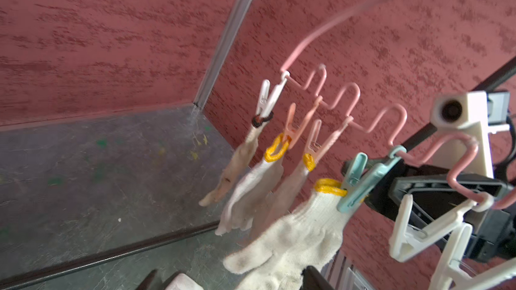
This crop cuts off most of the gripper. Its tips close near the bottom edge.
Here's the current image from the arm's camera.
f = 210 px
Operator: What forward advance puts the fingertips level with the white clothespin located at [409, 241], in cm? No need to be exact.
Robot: 6 cm
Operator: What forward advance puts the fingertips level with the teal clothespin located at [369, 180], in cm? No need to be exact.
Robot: 13 cm
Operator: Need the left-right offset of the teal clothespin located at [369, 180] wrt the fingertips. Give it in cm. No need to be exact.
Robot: Right: 15 cm
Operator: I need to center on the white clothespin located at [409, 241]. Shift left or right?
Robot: Right
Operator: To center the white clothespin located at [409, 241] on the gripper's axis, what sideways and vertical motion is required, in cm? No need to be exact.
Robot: Right: 15 cm; down: 5 cm
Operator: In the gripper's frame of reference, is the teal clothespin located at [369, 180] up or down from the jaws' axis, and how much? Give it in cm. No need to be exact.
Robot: Down: 3 cm
